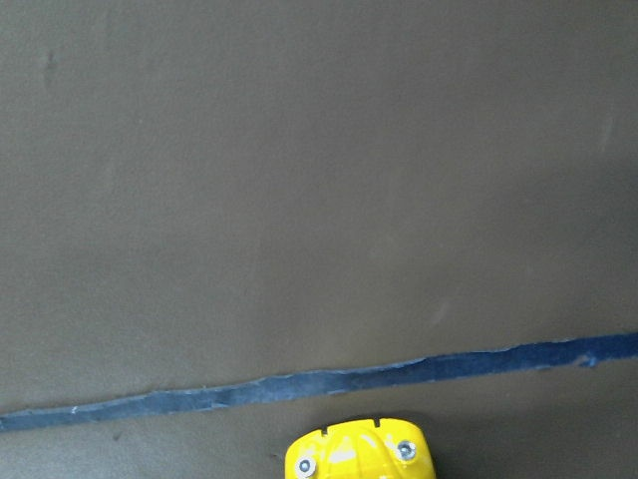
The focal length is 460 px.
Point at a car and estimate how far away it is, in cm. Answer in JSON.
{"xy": [386, 448], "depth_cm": 13.9}
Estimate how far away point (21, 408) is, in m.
0.156
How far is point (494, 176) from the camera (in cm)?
13.4
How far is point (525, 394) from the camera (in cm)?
15.7
